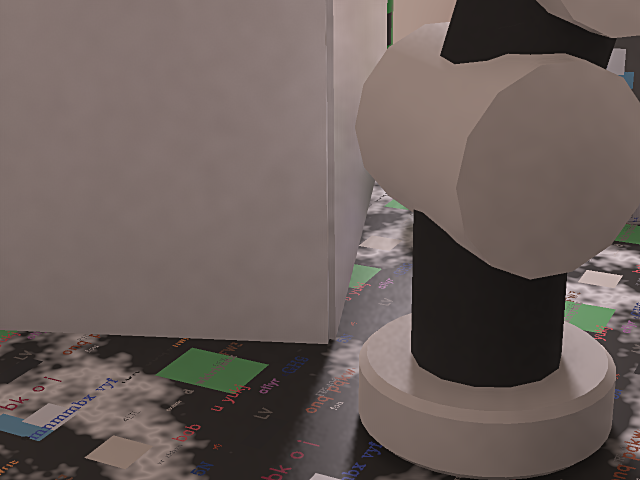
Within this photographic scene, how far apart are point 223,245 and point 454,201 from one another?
7.91 inches

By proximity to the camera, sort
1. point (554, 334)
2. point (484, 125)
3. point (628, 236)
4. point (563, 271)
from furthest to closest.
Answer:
1. point (628, 236)
2. point (554, 334)
3. point (563, 271)
4. point (484, 125)

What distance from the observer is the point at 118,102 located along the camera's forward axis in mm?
614

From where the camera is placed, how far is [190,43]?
23.54 inches

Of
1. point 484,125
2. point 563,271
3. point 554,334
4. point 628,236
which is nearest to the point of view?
point 484,125

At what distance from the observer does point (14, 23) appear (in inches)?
23.84

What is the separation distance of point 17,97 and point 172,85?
86 millimetres

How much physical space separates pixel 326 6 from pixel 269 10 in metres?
0.029

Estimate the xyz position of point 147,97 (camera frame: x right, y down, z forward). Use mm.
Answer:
(-92, -76, 611)

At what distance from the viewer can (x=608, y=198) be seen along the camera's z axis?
49.1 cm

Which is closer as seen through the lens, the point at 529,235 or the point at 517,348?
the point at 529,235

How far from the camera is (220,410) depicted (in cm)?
57.9

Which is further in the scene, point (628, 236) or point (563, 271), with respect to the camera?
point (628, 236)

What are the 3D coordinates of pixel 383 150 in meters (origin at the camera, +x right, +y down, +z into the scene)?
(0.029, -0.041, 0.524)

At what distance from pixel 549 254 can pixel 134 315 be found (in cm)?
26.7

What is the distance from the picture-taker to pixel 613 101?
47.6cm

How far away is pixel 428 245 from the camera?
0.520 meters

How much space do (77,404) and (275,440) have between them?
0.109 metres

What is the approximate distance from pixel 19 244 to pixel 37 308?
4.0 centimetres

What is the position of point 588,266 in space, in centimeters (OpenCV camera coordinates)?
(17.6, 1.7, 75.4)

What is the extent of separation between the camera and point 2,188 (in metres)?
0.640

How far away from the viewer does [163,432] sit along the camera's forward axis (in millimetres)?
560

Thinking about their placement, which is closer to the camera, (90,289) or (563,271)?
(563,271)
